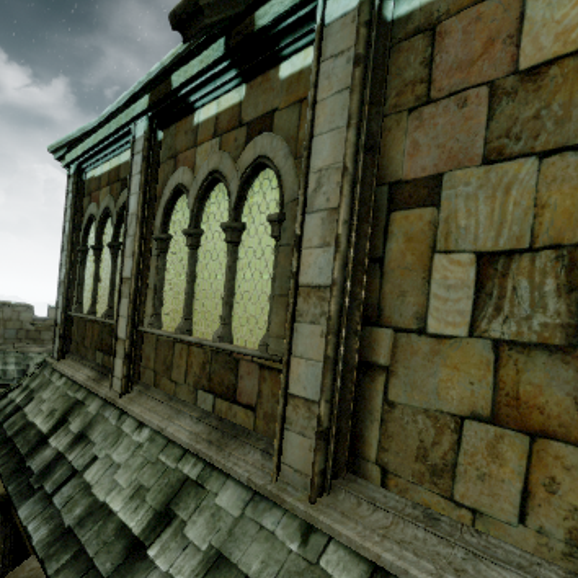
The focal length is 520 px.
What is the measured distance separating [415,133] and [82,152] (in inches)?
313

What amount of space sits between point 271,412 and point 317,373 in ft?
3.03

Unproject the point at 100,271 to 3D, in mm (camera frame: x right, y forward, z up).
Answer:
(-3310, 9569, 263)

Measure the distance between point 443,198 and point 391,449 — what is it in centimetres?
167

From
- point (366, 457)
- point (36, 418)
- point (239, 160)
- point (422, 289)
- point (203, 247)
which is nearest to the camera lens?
point (422, 289)

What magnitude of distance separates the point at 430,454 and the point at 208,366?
3.08m

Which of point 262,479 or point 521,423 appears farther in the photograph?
point 262,479

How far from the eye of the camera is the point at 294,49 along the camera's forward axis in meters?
4.83

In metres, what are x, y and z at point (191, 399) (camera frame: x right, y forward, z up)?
(-1.08, 5.88, -1.26)

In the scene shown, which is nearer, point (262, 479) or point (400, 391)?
point (400, 391)

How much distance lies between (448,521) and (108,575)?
3.15 m

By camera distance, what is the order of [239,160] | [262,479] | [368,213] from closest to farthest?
1. [368,213]
2. [262,479]
3. [239,160]

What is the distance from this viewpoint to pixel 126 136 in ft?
27.5

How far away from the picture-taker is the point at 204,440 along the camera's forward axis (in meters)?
5.17

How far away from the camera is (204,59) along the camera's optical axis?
588cm

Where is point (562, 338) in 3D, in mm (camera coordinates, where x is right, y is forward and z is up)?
(1385, 2538, -255)

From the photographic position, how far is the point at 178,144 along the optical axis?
22.7ft

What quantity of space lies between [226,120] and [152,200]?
80.0 inches

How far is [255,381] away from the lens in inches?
191

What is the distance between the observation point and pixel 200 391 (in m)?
5.74

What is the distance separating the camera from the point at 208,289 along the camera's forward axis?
6.40 metres

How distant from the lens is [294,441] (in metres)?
3.99
